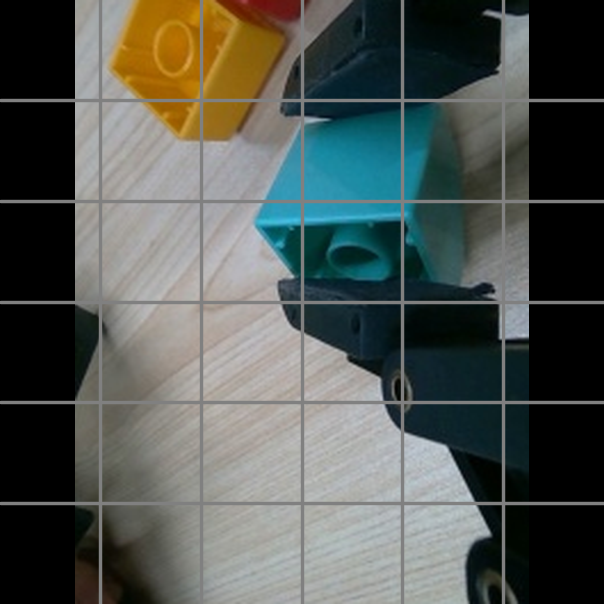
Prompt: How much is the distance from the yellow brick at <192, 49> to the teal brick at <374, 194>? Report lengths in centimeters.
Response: 6.3 cm

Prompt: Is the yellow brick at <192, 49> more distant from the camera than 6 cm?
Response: yep

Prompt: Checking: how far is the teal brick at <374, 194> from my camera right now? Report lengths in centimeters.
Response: 7.9 cm

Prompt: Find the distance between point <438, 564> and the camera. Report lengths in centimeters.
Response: 13.7 cm

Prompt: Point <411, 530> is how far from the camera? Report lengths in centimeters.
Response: 13.9 cm

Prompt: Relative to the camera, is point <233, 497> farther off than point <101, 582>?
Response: nope

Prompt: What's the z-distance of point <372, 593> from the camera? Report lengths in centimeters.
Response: 15.1 cm

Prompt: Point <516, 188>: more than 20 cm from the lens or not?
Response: nope

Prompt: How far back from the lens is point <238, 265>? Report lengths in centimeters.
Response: 14.6 cm

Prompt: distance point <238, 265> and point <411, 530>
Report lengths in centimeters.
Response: 8.5 cm

